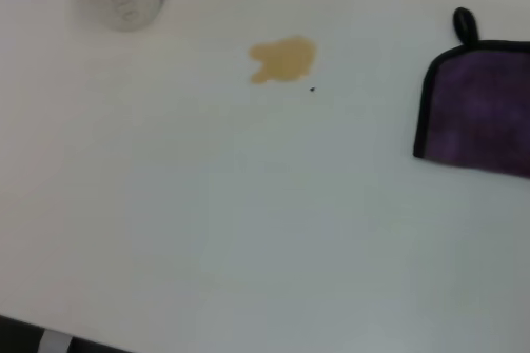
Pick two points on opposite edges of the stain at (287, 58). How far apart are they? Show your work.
True span ≈ 4.5 cm
Endpoints: (261, 62), (314, 56)
Span in pixels = sqrt((314 - 261)^2 + (62 - 56)^2) = 53 px
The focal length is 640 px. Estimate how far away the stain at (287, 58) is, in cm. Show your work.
Distance from the camera = focal length * true span / span in pixels = 640 * 4.5 / 53 = 54.3 cm
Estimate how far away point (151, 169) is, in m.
0.520
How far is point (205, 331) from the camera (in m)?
0.468
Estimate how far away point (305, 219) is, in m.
0.491
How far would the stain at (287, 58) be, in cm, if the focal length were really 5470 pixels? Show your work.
Distance from the camera = focal length * true span / span in pixels = 5470 * 4.5 / 53 = 464.4 cm
